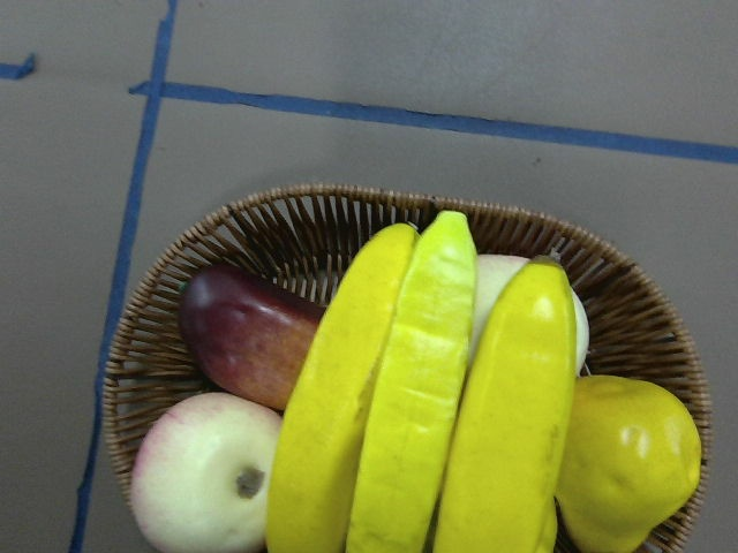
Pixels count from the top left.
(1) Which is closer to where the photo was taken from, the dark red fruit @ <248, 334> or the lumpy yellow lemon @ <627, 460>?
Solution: That would be the lumpy yellow lemon.
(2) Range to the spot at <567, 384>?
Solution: The depth is 8.0 inches.
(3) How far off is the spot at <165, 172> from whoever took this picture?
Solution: Looks like 13.2 inches.
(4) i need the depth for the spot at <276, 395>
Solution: Roughly 10.4 inches from the viewpoint.
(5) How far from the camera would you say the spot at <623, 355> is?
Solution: The depth is 11.5 inches.
